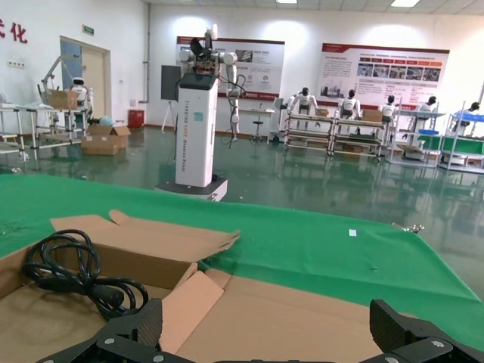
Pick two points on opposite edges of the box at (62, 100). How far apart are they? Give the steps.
Real size ≈ 27.7 cm
Edge pixels: (62, 91), (62, 109)
Size in the image = 109 − 91 = 18 px
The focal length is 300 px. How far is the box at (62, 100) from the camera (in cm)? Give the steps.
Depth = focal length × real size / size in the image = 300 × 27.7 / 18 = 461.7 cm
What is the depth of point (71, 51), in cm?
526.5
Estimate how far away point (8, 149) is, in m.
4.083
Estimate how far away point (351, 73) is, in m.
6.145
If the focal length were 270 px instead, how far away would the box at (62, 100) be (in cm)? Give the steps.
Depth = focal length × real size / size in the image = 270 × 27.7 / 18 = 415.5 cm
